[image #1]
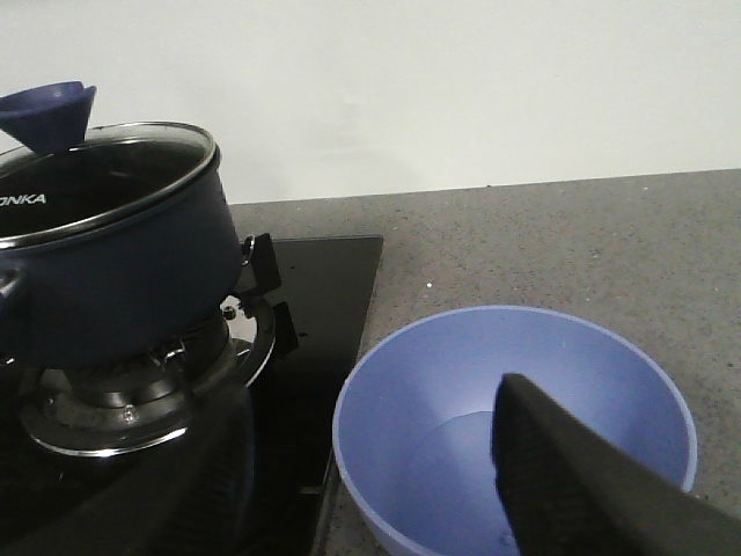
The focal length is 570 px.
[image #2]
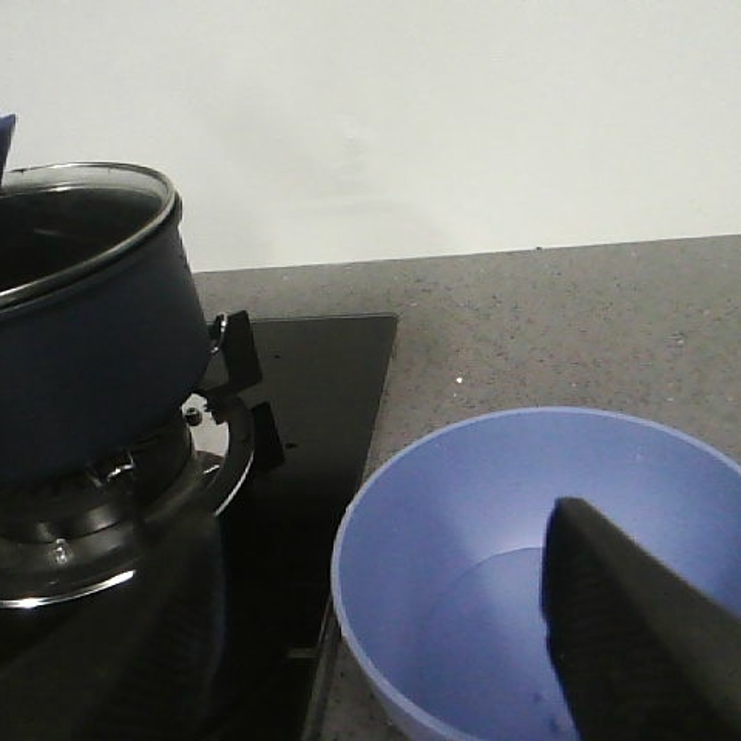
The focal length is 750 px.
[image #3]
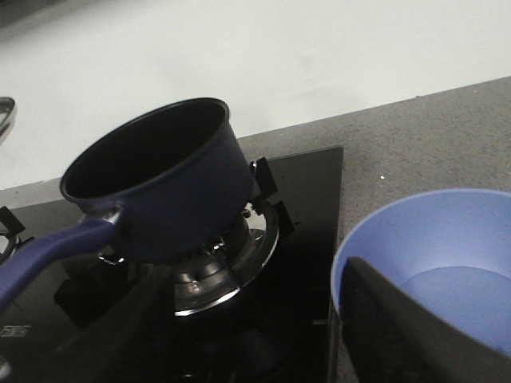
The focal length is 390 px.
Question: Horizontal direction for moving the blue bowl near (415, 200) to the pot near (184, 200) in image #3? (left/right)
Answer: Left

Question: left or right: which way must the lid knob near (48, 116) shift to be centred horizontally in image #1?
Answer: Right

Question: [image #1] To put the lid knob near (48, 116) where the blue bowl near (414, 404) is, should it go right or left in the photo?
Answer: Right

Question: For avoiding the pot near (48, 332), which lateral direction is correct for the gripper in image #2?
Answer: Right

